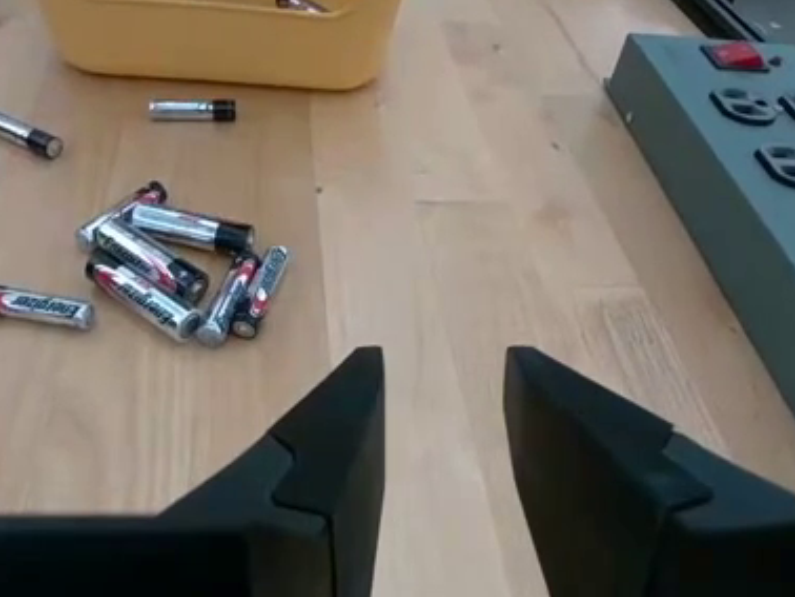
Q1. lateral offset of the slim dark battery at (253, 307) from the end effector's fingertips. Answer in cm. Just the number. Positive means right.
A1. -5.8

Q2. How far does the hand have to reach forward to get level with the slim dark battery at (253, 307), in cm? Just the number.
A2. 13.4

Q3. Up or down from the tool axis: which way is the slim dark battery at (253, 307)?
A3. down

